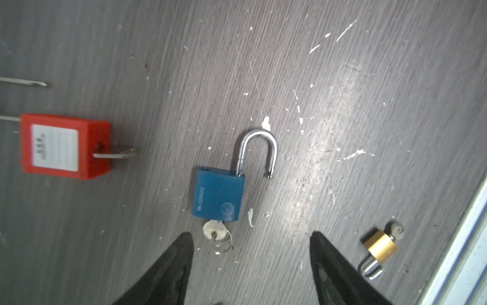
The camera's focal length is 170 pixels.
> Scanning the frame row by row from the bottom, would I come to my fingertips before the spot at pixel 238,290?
No.
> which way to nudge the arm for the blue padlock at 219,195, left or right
Left for the blue padlock at 219,195.
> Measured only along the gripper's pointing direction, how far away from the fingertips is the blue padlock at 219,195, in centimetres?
3.9 centimetres in the pointing direction.
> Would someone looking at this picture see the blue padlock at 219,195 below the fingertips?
No.
